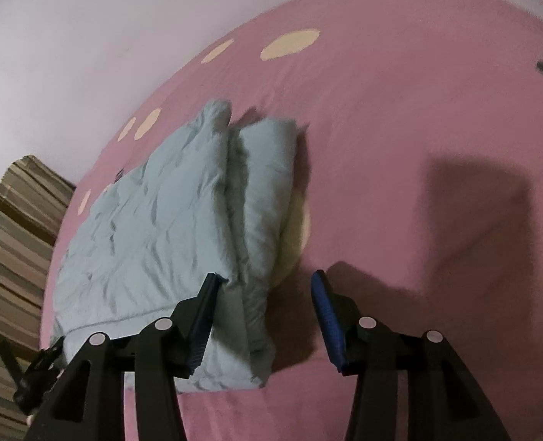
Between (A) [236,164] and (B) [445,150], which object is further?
(A) [236,164]

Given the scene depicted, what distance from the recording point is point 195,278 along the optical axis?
126 millimetres

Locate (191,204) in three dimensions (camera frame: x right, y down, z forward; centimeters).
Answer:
(-5.4, -1.1, 15.2)

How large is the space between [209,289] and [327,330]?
0.181ft

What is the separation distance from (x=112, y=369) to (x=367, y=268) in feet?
0.395

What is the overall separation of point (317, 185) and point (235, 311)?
0.094m

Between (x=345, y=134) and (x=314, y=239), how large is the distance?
81 mm

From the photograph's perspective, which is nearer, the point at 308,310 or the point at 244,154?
the point at 308,310

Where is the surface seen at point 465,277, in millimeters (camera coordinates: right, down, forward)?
(92, 27, 81)

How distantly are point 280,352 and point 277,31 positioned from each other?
1.655 feet

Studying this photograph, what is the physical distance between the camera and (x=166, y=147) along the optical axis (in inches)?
8.66

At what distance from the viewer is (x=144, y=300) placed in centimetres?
14.6

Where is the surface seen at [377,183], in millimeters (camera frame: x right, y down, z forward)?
(63, -22, 128)

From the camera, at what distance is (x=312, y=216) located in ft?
0.475

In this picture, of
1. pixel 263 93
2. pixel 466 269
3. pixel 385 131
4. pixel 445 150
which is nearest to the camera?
pixel 466 269

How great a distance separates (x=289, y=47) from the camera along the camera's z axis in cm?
28.3

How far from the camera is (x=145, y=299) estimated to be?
0.476 ft

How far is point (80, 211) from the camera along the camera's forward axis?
57.9cm

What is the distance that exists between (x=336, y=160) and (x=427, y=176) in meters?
0.062

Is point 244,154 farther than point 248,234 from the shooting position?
Yes

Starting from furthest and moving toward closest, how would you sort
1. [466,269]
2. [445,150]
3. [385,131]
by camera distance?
[385,131]
[445,150]
[466,269]

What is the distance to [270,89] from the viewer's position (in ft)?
0.799

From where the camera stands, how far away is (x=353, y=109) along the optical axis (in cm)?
16.3
